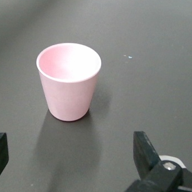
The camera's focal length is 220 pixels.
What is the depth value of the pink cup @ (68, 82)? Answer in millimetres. Approx. 230 millimetres
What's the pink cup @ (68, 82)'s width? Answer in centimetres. Approx. 6.7 centimetres
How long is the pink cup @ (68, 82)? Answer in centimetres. Approx. 10.0 centimetres
